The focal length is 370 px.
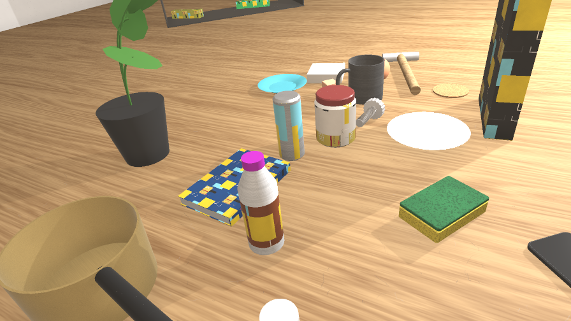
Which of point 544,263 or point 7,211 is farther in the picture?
point 7,211

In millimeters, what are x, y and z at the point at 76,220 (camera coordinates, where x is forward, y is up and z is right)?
(551, -90, -313)

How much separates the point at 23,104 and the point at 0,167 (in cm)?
42.6

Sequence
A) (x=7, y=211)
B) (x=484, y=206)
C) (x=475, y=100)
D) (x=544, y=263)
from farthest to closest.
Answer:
(x=475, y=100) > (x=7, y=211) > (x=484, y=206) > (x=544, y=263)

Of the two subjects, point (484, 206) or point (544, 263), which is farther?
point (484, 206)

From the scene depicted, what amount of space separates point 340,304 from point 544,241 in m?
0.298

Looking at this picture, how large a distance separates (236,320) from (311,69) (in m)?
0.812

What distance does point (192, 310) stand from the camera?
477 mm

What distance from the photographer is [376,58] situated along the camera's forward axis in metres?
0.942

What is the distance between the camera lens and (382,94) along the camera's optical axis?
943mm

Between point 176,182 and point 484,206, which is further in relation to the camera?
point 176,182

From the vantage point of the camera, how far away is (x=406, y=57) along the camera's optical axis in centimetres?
115.6

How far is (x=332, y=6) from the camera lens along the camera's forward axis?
197.1cm

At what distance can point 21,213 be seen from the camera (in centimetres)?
68.5

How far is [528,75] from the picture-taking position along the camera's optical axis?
0.663 m

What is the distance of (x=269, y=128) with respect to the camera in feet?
2.876

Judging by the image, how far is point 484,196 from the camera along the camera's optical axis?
0.562 meters

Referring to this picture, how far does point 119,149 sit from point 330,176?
0.440 metres

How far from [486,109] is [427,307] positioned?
488 mm

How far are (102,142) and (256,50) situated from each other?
73.0 cm

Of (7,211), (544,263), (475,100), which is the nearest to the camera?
(544,263)

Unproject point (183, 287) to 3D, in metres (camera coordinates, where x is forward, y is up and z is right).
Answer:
(0.509, -0.175, -0.141)

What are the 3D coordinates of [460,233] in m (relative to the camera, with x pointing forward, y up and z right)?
(0.544, -0.108, 0.258)
